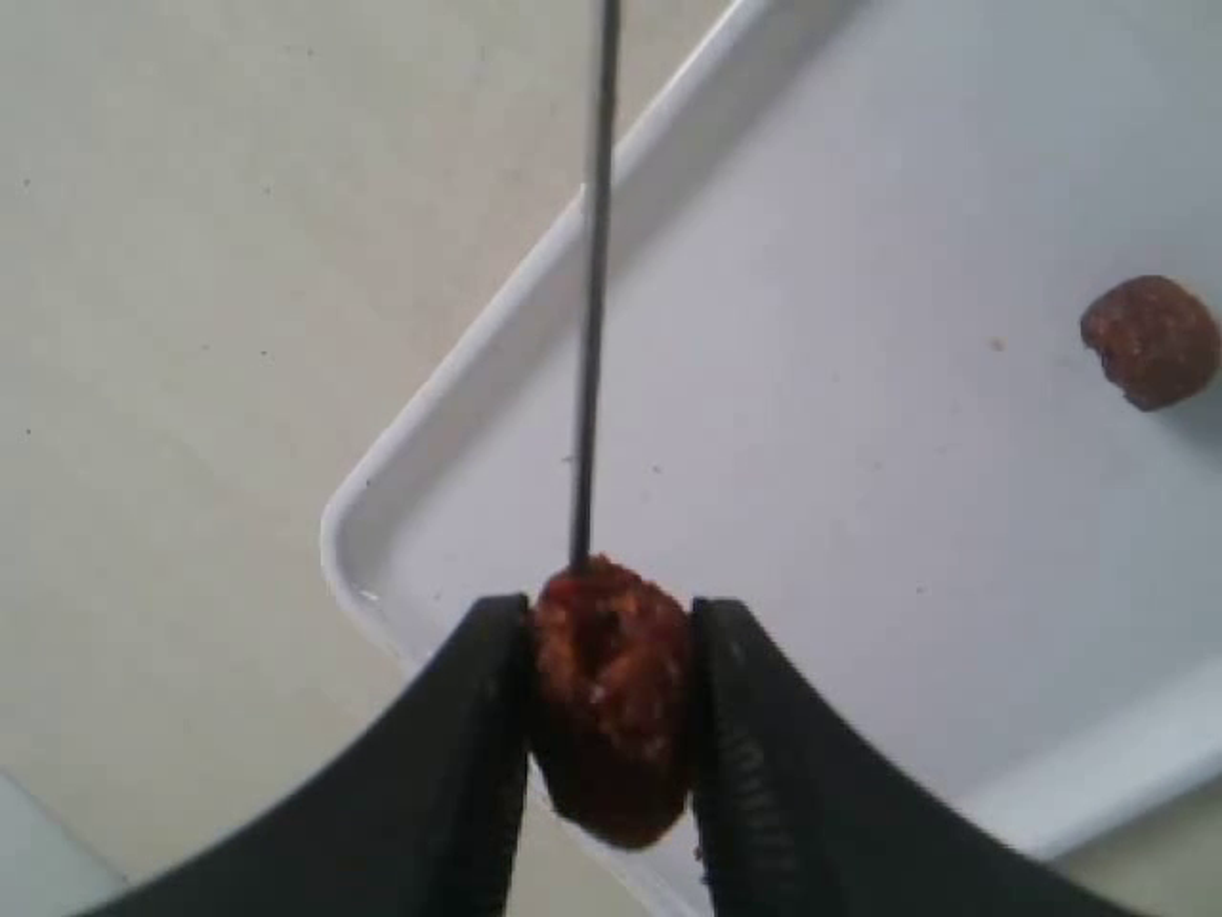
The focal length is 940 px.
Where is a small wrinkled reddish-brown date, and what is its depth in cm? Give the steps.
Position in the image: (613, 640)
Edge pixels: (535, 702), (690, 702)
Apparent span = 690 - 535 = 155 px
Physical span ~ 1.7 cm
Depth = focal length * physical span / apparent span = 940 * 1.7 / 155 = 10.3 cm
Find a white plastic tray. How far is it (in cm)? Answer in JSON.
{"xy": [867, 438], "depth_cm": 22.2}
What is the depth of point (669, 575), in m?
0.253
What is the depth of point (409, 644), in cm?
28.7
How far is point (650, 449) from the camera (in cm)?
24.2
